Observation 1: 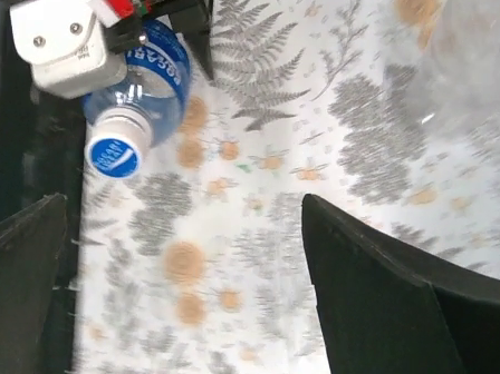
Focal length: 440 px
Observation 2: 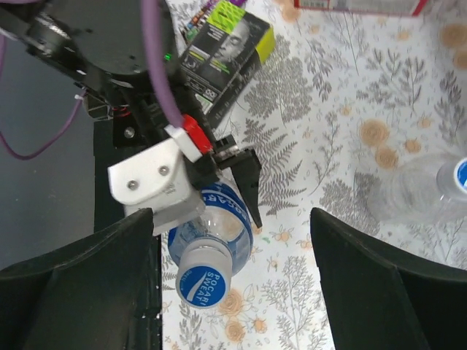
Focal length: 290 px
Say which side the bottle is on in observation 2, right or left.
Right.
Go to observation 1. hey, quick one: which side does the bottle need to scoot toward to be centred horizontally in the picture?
Right.
